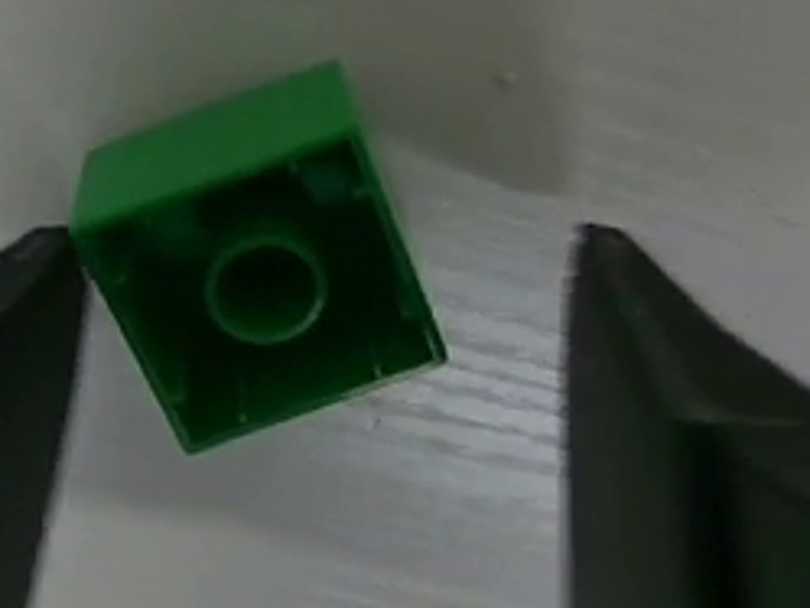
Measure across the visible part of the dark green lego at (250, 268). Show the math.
Real size ≈ 3.6 cm
Endpoints: (194, 113), (303, 412)
Apparent size = √((303 − 194)² + (412 − 113)²) = 318 px
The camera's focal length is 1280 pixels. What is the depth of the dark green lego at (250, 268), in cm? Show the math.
Distance = focal length × real size / apparent size = 1280 × 3.6 / 318 = 14.5 cm
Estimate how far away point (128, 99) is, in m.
0.149
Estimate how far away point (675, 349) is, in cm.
10.4
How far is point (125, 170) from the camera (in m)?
0.141
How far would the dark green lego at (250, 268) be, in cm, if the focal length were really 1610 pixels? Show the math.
Distance = focal length × real size / apparent size = 1610 × 3.6 / 318 = 18.2 cm
